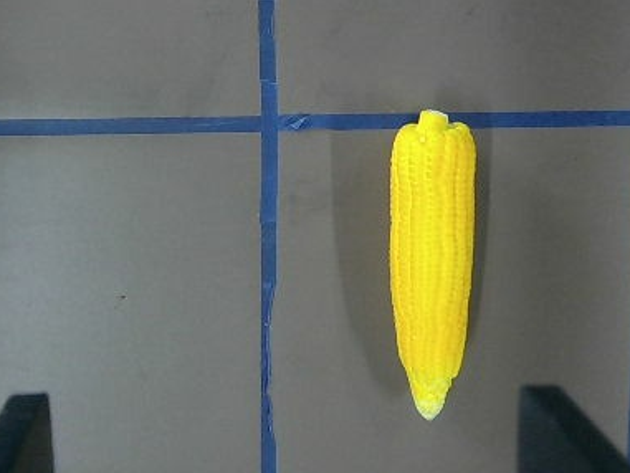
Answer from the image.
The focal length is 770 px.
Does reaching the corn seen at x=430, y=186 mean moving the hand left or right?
right
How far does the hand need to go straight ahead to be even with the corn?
approx. 27.3 centimetres
